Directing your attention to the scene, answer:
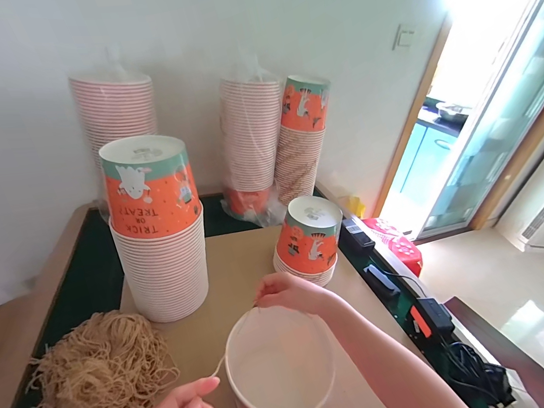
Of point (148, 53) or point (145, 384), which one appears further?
point (148, 53)

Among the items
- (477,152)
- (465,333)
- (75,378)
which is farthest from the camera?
(477,152)

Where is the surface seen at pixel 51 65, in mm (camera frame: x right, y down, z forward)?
(-624, -392, 721)

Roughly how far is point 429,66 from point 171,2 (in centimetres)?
109.4

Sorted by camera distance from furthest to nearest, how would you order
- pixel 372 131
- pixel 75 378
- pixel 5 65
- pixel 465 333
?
pixel 372 131, pixel 5 65, pixel 465 333, pixel 75 378

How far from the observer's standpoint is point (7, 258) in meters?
0.941

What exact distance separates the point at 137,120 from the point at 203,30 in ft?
1.415

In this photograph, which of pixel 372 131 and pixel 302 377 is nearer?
pixel 302 377

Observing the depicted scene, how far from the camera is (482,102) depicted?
1.970 metres

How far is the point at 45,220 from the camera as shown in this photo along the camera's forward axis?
93.9 centimetres

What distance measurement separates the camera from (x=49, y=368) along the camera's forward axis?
1.443ft

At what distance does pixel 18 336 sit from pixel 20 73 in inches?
27.34

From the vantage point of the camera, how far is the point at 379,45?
1089 millimetres

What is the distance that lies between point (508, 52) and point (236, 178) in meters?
2.076

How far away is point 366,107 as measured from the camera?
1286mm

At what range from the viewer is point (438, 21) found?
3.330 ft

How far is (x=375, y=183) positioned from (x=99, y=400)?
4.746 feet

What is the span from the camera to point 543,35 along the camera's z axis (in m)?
1.571

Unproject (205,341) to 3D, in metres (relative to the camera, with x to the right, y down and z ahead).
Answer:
(-0.144, 0.297, 0.553)

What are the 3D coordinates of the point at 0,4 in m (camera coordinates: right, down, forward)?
(-0.654, -0.481, 0.616)

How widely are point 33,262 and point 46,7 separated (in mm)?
865

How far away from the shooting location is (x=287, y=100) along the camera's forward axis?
75.6 centimetres

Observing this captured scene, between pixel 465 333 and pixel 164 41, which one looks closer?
pixel 465 333
